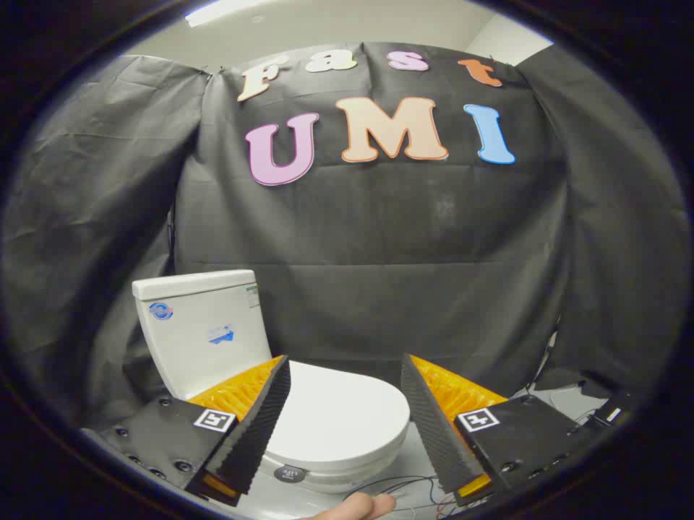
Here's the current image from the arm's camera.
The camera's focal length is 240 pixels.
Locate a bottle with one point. Not found.
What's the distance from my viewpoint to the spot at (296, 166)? About 733 millimetres.
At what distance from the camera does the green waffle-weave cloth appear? Green waffle-weave cloth not found.
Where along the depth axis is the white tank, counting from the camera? About 471 millimetres.
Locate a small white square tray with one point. Not in view.
